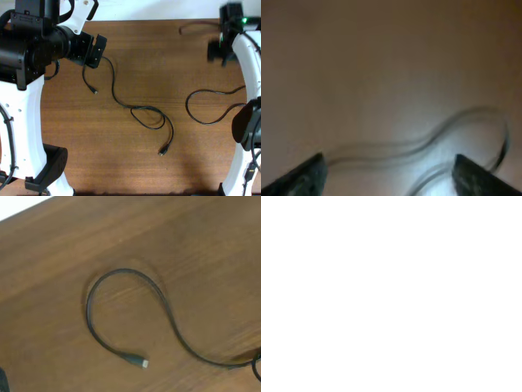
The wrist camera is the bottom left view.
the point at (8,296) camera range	23 inches
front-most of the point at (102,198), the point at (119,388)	the point at (119,388)
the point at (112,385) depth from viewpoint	20 inches
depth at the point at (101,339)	21 inches
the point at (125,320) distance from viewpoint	21 inches
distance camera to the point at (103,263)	22 inches
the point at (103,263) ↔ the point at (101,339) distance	5 inches
